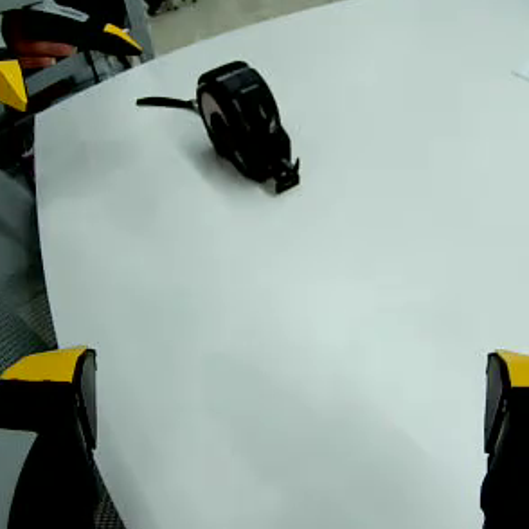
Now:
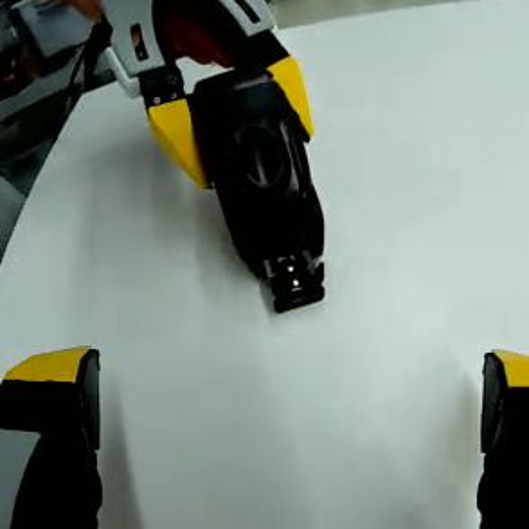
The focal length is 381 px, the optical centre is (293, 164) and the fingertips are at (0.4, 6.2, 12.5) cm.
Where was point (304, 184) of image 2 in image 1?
[279, 127]
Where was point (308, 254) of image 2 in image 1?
[286, 176]
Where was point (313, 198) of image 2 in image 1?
[284, 137]
